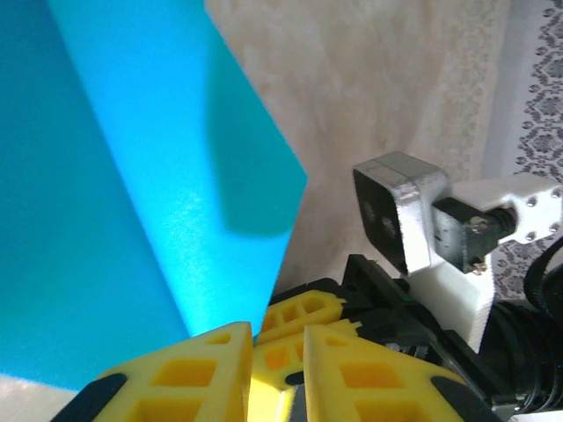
(1) Camera distance of the point at (x=442, y=255)? In millimeters, please.
Solution: about 133 mm
(2) How far off is the point at (x=520, y=268) from whoever took this picture? In millimeters, please.
Solution: about 577 mm
(3) If you measured from the camera, would the point at (x=443, y=366) or the point at (x=45, y=125) be closer?
Solution: the point at (x=45, y=125)
